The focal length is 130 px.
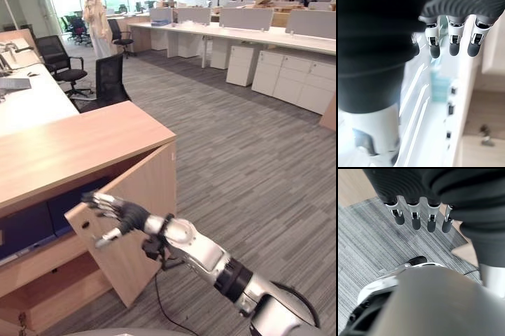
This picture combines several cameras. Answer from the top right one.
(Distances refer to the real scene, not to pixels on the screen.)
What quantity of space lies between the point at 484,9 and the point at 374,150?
0.118 metres

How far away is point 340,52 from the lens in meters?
0.050

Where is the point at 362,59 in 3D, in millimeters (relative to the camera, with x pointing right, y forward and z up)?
(-23, 53, 9)

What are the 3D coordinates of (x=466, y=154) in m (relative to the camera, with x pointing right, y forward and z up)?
(0.183, 0.518, -0.288)

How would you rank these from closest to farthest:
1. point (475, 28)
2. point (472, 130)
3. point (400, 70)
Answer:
point (400, 70) < point (475, 28) < point (472, 130)

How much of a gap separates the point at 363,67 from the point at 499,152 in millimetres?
644

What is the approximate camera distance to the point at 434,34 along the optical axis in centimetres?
15.6

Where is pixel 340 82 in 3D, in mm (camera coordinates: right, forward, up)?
(-34, 57, 0)

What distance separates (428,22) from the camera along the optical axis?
5.23 inches

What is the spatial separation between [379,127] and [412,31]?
5.9 cm

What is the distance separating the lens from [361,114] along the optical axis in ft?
0.226

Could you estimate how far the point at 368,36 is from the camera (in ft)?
0.168

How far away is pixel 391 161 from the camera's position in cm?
11.3

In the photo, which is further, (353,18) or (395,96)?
(395,96)

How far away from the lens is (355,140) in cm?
8.0

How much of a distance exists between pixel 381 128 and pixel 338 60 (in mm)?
50

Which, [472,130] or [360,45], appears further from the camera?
[472,130]

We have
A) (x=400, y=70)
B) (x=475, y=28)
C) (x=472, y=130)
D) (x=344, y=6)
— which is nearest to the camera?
(x=344, y=6)

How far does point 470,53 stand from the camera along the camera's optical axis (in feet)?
0.572

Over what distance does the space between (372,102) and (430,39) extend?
12.6 cm

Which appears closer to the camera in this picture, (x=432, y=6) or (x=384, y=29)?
(x=384, y=29)

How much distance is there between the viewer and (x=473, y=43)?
15.5 cm
